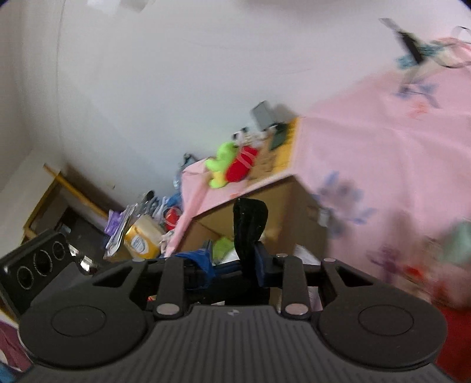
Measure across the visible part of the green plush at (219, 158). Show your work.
Physical size ~ 18.1 cm
Endpoints: (211, 187), (225, 142)
Apparent size = sqrt((225 - 211)**2 + (187 - 142)**2) = 47 px
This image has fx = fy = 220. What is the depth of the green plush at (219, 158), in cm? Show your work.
Distance from the camera = focal length * physical size / apparent size = 220 * 18.1 / 47 = 84.7 cm
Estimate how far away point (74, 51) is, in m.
0.654
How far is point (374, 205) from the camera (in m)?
0.279
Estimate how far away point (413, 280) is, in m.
0.170
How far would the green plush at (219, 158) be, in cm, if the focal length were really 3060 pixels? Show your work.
Distance from the camera = focal length * physical size / apparent size = 3060 * 18.1 / 47 = 1178.4 cm
